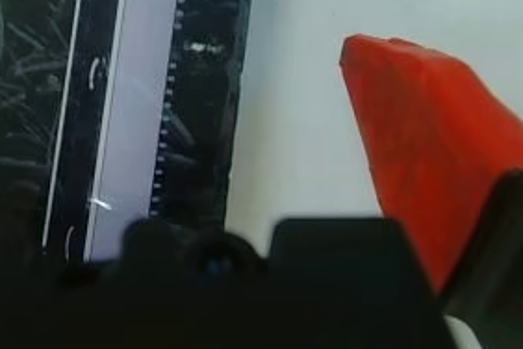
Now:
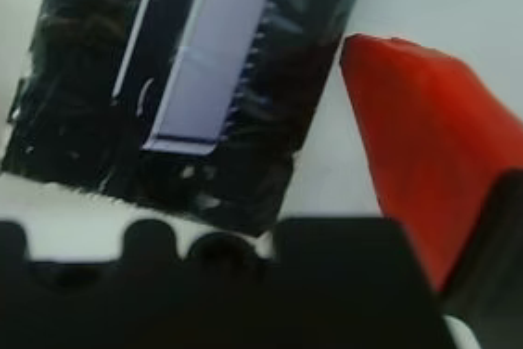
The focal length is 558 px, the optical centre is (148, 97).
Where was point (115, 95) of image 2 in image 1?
[44, 246]
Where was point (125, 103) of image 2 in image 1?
[55, 249]
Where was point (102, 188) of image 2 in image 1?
hidden
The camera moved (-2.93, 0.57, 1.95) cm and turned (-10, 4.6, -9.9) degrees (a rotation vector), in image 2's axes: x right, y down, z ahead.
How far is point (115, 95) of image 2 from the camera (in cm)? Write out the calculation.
In image 1: (44, 246)
Lens distortion: small
Without the rotation = (44, 246) rotated by (10, -4.6, 9.9) degrees = (-15, 124)
Parallax in x = -15 − 115 = -130 px
Pixels from centre = -15 − 148 = -163 px
Depth = (focal length × move right − pixels from centre × move ahead) / parallax = (558 × (-2.93) − (-163) × 1.95) / (-130) = (-1634.94 − (-317.85)) / (-130) = -1317.09 / (-130) = 10.1 cm
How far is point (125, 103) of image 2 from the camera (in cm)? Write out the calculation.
In image 1: (55, 249)
Lens distortion: small
Without the rotation = (55, 249) rotated by (10, -4.6, 9.9) degrees = (-5, 129)
Parallax in x = -5 − 125 = -130 px
Pixels from centre = -5 − 148 = -153 px
Depth = (focal length × move right − pixels from centre × move ahead) / parallax = (558 × (-2.93) − (-153) × 1.95) / (-130) = (-1634.94 − (-298.35)) / (-130) = -1336.59 / (-130) = 10.3 cm
